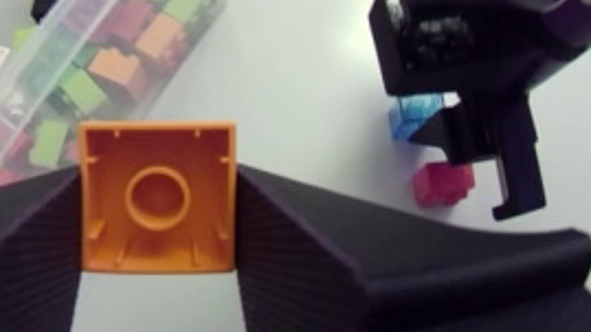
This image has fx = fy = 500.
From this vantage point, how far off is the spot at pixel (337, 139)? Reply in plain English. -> Measured from the camera, the spot at pixel (337, 139) is 33.8 cm away.
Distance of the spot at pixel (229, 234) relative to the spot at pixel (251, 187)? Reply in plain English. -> The Euclidean distance from the spot at pixel (251, 187) to the spot at pixel (229, 234) measures 1.5 cm.
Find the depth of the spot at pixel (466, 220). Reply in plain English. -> The distance from the camera to the spot at pixel (466, 220) is 32.6 cm.
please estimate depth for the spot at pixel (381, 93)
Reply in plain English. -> The spot at pixel (381, 93) is at a depth of 34.8 cm.
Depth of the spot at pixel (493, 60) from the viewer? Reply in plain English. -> Seen from the camera, the spot at pixel (493, 60) lies at a depth of 19.7 cm.
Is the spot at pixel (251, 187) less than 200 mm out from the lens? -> Yep
